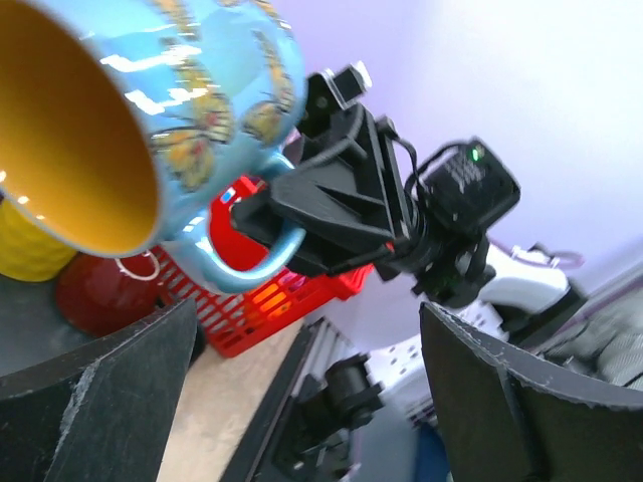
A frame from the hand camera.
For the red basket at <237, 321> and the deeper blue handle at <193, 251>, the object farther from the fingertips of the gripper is the red basket.
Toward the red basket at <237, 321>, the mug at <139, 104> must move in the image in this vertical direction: down.
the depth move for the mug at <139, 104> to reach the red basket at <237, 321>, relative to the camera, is farther
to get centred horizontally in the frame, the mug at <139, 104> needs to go right.
